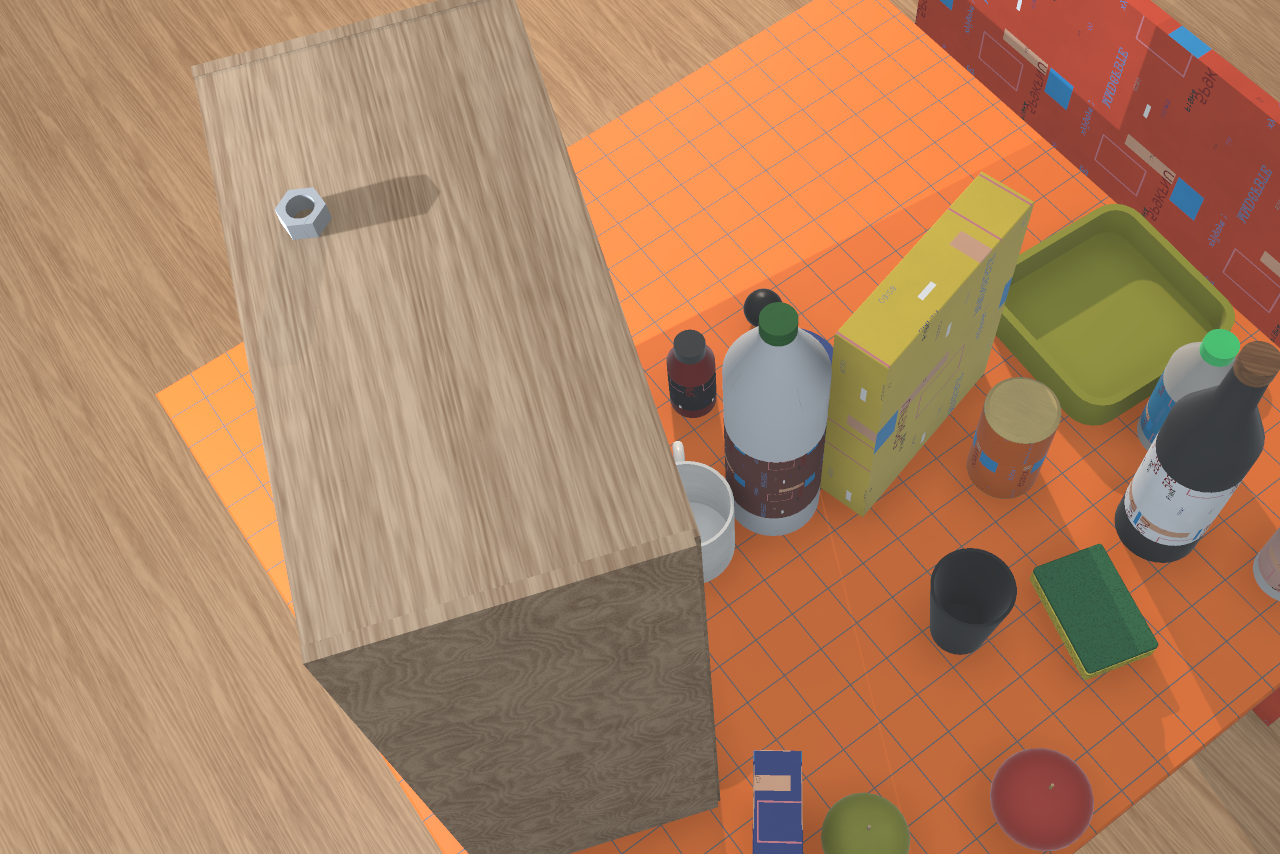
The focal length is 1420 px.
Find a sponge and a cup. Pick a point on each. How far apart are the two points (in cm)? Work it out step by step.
Sponge: pixel (1093, 611), depth ≈ 124.4 cm
Cup: pixel (969, 599), depth ≈ 126.5 cm
Offset in the image plane ≈ 10.4 cm
Depth offset = 126.5 - 124.4 = 2.1 cm
Distance = sqrt(offset in the image plane^2 + depth offset^2) = sqrt(10.4^2 + 2.1^2) = 10.6 cm
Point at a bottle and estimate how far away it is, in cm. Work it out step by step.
Location: (1197, 460)
Edges: (1164, 422), (1243, 477)
Apparent size = sqrt((1243 - 1164)^2 + (477 - 422)^2) = 96 px
True size ≈ 7.5 cm
Distance = focal length * true size / apparent size = 1420 * 7.5 / 96 = 110.9 cm
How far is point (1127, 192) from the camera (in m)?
1.647
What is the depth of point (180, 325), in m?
2.538
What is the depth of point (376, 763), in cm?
214.0
